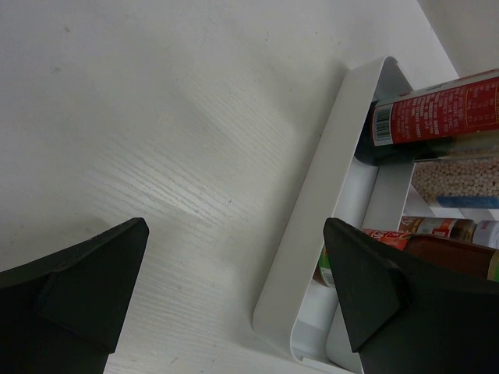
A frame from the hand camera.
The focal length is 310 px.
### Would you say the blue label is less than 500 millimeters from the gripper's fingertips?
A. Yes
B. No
A

